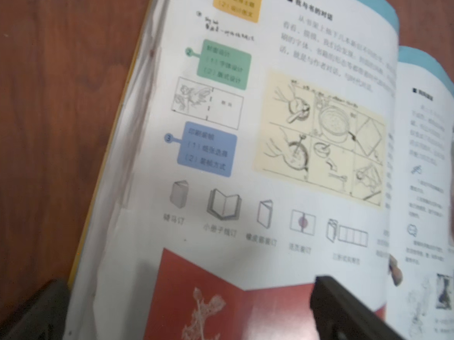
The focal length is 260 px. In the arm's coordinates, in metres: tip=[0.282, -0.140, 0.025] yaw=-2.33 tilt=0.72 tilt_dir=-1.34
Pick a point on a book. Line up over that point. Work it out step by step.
Book: at (304, 155)
Going straight down, the gripper lands at: (182, 269)
Gap right in the picture ≈ 0.063 m
Gap up in the picture ≈ 0.044 m
Picture right, in the arm's axes = (cos(yaw), sin(yaw)) = (cos(-2.33), sin(-2.33)) = (-0.688, -0.725)
Picture up, in the arm's axes = (-sin(yaw), cos(yaw)) = (0.725, -0.688)
Move = gap right × picture right + gap up × picture up = 0.063 × (-0.688, -0.725) + 0.044 × (0.725, -0.688) = (-0.011, -0.076) m
New position = tip + move = (0.282, -0.140) + (-0.011, -0.076) = (0.271, -0.216) m
Length of the move = √((-0.011)² + (-0.076)²) = 0.077 m
Lined up before the move (within 0.02 m)? 0.077 ≥ 0.02, so no
